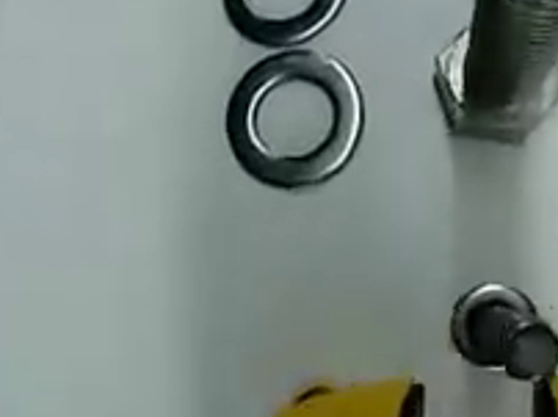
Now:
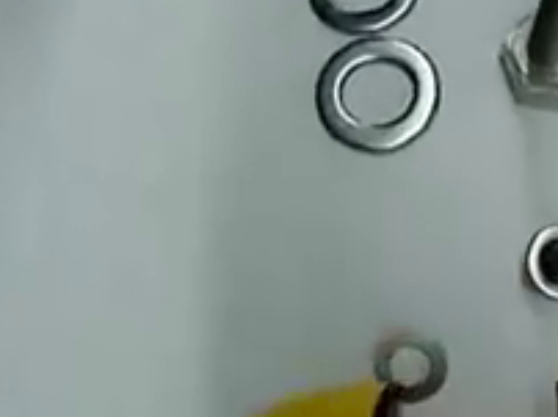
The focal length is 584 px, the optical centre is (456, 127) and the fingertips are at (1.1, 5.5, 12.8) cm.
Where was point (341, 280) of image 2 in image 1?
[260, 321]
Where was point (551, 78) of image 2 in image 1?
[488, 115]
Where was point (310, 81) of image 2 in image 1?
[222, 105]
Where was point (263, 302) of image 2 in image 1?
[179, 336]
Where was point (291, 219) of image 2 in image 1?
[204, 260]
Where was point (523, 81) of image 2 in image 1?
[458, 111]
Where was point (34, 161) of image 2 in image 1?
out of view
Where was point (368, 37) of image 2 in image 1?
[289, 50]
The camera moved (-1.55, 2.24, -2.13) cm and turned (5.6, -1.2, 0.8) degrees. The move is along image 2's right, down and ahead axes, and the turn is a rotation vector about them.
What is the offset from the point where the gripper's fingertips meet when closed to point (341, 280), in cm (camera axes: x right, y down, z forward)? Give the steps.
Match in image 1: (260, 321)
Lens distortion: too large to triangulate
Depth by eye ≈ 14.9 cm
Right of the camera ≈ -3.1 cm
Down from the camera ≈ 4.1 cm
Offset = (right, down, depth) − fingertips = (-3.1, 4.1, 14.9) − (1.1, 5.5, 12.8) = (-4.2, -1.4, 2.1) cm
Between the fingers? no
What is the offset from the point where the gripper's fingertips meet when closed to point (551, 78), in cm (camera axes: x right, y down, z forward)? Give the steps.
Match in image 1: (488, 115)
Lens distortion: small
Without the rotation = (488, 115) rotated by (-5.6, 1.2, -0.8) degrees = (501, 172)
Shift in y = 172 − 78 = 94 px
Pixels from centre = 172 − 127 = 45 px
Depth = (focal length × move down − pixels from centre × move ahead) / shift = (584 × 2.24 − 45 × (-2.13)) / 94 = (1308.16 − (-95.85)) / 94 = 1404.01 / 94 = 14.9 cm
Right of the camera = (x − centre x) × depth / focal length = (551 − 456) × 14.9 / 584 = 2.4 cm
Down from the camera = (y − centre y) × depth / focal length = (78 − 127) × 14.9 / 584 = -1.3 cm
Offset = (right, down, depth) − fingertips = (2.4, -1.3, 14.9) − (1.1, 5.5, 12.8) = (1.3, -6.8, 2.1) cm
Between the fingers? no
